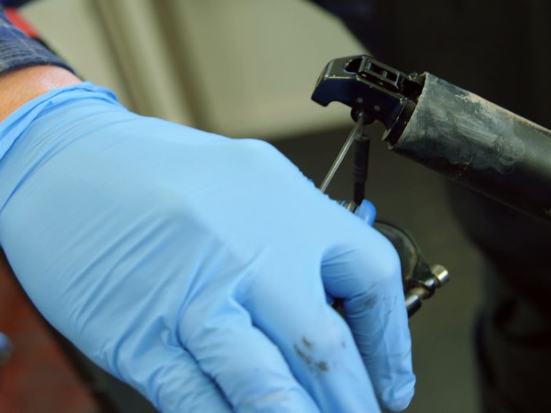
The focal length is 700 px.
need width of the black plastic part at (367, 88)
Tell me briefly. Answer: The width across the black plastic part at (367, 88) works out to 25 mm.
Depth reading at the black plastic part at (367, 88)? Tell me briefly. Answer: In this image, the depth of the black plastic part at (367, 88) is roughly 278 mm.
